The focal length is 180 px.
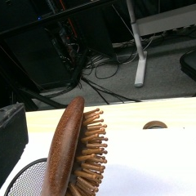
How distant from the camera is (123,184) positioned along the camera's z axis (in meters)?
0.279

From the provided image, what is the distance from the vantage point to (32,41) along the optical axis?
4.757ft

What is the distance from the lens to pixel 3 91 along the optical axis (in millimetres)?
1542

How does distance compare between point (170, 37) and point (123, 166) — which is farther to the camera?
point (170, 37)

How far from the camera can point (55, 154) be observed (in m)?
0.107

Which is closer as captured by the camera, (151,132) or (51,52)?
(151,132)

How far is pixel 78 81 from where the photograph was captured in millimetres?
1773

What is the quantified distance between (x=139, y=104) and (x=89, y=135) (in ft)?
1.017

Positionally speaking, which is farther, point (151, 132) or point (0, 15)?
point (0, 15)

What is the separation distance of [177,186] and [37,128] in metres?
0.369

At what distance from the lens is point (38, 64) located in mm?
1596

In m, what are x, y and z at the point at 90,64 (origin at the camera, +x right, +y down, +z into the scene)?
(-0.088, -0.380, 1.991)

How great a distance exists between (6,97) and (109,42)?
1063mm

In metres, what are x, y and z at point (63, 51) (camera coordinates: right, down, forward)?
(-0.342, -0.463, 1.745)

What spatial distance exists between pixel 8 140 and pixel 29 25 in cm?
112.8

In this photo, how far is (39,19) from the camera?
100.4 cm

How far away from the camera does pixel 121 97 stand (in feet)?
4.631
